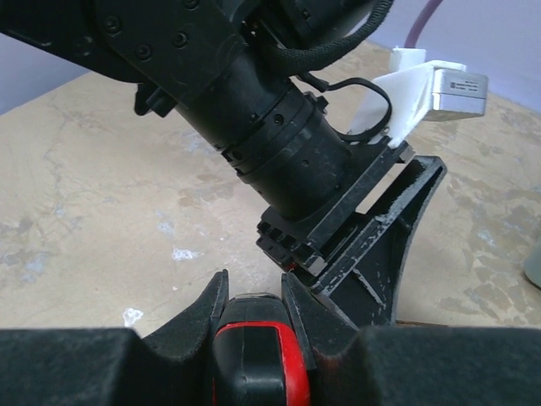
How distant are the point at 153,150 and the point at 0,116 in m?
0.213

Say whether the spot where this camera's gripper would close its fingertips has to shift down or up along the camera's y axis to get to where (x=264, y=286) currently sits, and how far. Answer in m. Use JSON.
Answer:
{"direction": "down", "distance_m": 0.045}

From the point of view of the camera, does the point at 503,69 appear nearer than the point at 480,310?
No

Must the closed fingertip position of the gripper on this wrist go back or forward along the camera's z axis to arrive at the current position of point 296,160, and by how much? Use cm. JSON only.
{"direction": "forward", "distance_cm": 3.7}

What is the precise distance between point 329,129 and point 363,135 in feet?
0.109

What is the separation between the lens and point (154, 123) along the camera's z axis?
45.2cm

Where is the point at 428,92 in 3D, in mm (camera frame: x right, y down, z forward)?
(86, -60, 201)

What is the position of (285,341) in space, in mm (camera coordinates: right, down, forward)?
(3, 30, 79)

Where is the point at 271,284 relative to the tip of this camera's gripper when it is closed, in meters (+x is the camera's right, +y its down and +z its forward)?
(0.006, 0.044, 0.178)

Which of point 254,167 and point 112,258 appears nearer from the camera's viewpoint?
point 254,167

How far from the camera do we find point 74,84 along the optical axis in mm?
496

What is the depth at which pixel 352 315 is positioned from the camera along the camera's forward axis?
0.210 m

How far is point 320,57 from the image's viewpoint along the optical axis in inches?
6.48

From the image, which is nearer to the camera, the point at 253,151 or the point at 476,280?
the point at 253,151

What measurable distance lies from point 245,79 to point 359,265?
11.5cm

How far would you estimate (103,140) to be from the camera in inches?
16.96

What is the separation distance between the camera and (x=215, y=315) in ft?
0.317

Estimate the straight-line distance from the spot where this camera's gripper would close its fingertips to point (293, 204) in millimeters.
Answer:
61

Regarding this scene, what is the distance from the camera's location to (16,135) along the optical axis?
0.431 m

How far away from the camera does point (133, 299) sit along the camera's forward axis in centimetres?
31.3

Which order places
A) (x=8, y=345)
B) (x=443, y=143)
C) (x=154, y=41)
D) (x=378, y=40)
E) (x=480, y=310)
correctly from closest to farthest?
(x=8, y=345), (x=154, y=41), (x=480, y=310), (x=443, y=143), (x=378, y=40)

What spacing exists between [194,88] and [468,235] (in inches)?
12.85

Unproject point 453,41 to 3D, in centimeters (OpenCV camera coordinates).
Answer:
(26.6, -23.6, 53.9)

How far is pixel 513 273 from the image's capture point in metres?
0.341

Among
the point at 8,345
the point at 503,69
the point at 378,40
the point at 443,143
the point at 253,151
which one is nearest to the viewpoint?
the point at 8,345

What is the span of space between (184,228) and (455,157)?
31.9 centimetres

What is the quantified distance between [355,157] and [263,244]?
0.076m
